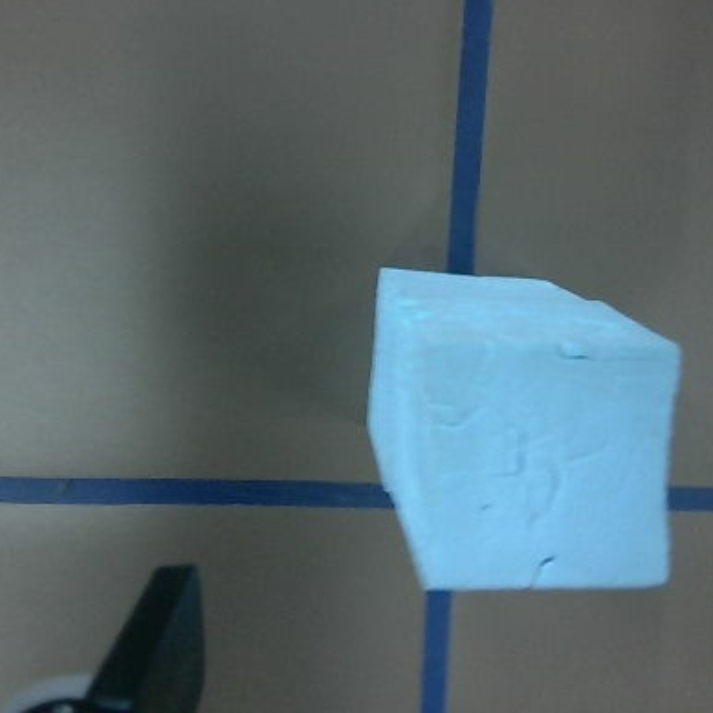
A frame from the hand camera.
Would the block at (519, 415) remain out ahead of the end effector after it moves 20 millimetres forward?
yes

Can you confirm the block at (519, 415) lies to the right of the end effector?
yes

